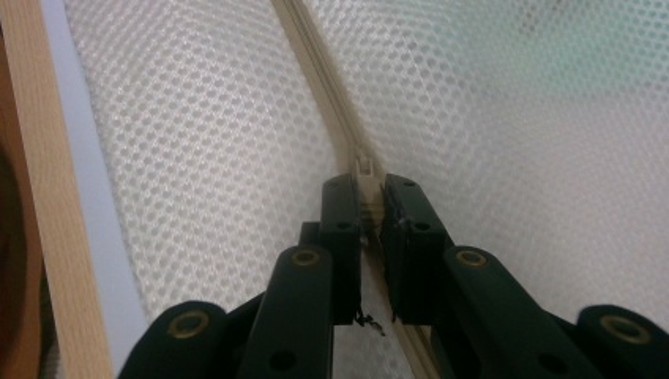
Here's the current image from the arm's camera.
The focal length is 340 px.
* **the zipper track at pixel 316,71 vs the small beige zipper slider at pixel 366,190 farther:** the zipper track
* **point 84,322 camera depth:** 0.105 m
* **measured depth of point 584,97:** 0.140 m
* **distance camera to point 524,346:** 0.048 m
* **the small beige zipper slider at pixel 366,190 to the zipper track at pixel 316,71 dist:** 0.048 m
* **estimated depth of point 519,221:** 0.108 m
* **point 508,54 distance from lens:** 0.141 m
